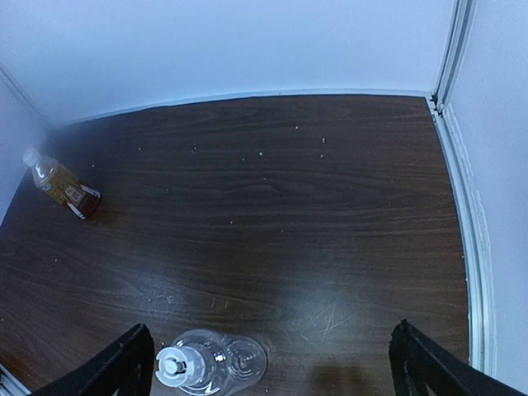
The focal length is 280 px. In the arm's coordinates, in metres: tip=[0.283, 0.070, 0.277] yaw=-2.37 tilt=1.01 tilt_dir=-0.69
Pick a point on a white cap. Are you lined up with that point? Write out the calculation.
White cap: pixel (180, 365)
Going straight down, the gripper lands at: (310, 356)
Gap right in the image ~ -0.083 m
Gap up in the image ~ -0.012 m
Image right, in the arm's axes = (cos(yaw), sin(yaw)) = (cos(-2.37), sin(-2.37)) = (-0.717, -0.697)
Image up, in the arm's axes = (-sin(yaw), cos(yaw)) = (0.697, -0.717)
Move = gap right * image right + gap up * image up = -0.083 * (-0.717, -0.697) + (-0.012) * (0.697, -0.717) = (0.051, 0.066) m
Goal = tip + move = (0.283, 0.070) + (0.051, 0.066) = (0.334, 0.136) m
Length of the move = sqrt(0.051**2 + 0.066**2) = 0.083 m
Lined up (within 0.02 m)? 0.083 >= 0.02, so no
